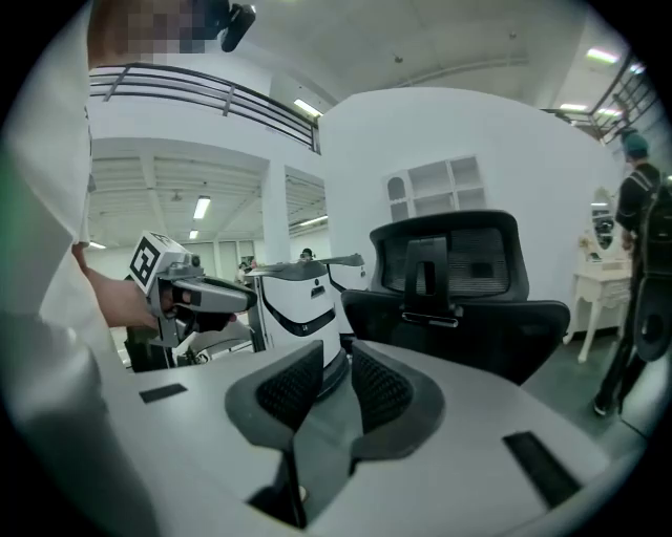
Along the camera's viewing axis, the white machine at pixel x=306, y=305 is 106.3 centimeters out.
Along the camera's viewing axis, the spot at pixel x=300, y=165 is 204.6 centimeters out.
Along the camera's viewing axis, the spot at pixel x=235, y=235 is 515.6 centimeters out.
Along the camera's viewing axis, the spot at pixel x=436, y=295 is 20.5 centimeters out.
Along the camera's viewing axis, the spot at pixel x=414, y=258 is 22.8 centimeters out.
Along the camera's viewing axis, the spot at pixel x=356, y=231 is 209.9 centimeters out.
